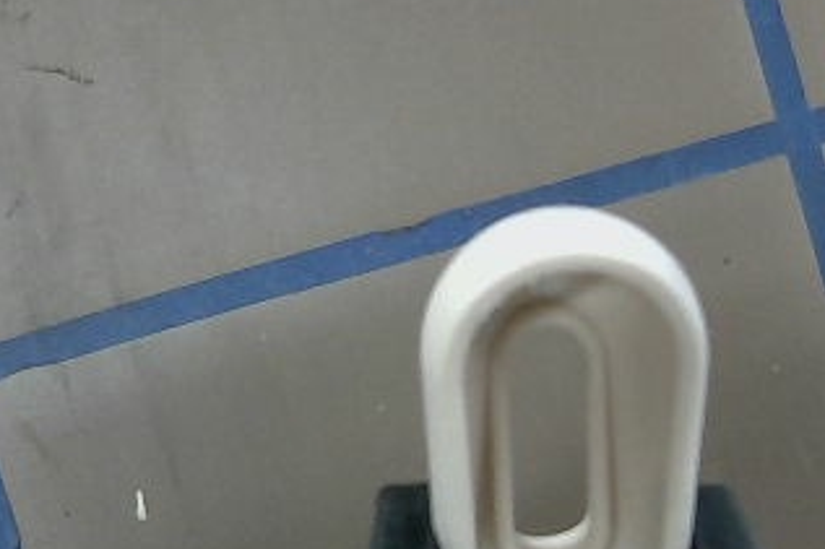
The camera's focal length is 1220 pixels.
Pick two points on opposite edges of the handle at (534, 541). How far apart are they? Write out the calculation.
True span ≈ 2.9 cm
Edge pixels: (438, 541), (688, 541)
Span in the image = 688 − 438 = 250 px
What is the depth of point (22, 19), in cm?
32.5
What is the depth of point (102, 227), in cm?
32.6
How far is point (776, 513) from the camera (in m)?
0.333
